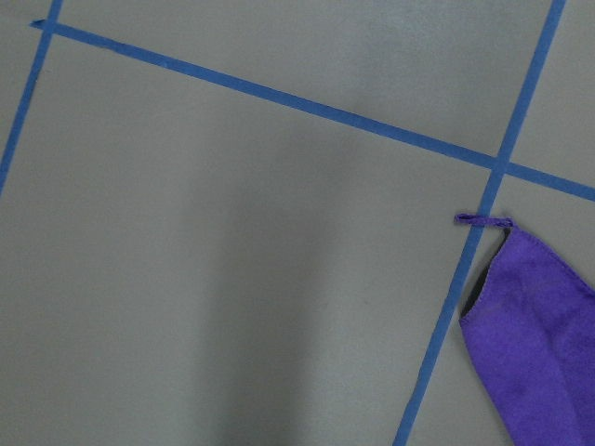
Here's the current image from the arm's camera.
The camera sees the spot at [342, 158] at a depth of 33.9 centimeters.
The spot at [422, 37] sits 33.2 centimeters from the camera.
The camera sees the spot at [229, 194] at a depth of 34.6 centimeters.
